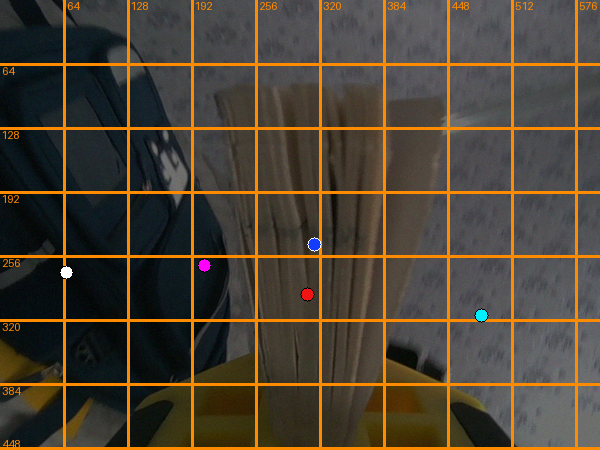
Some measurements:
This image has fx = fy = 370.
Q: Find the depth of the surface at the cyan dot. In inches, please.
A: about 30.4 inches
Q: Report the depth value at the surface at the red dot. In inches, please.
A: about 2.1 inches
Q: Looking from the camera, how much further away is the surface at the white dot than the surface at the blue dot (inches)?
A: about 9.4 inches
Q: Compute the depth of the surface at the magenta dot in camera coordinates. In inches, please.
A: about 19.6 inches
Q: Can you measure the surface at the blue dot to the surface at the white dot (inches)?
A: about 12.2 inches
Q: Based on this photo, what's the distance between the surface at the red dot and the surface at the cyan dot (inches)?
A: about 32.7 inches
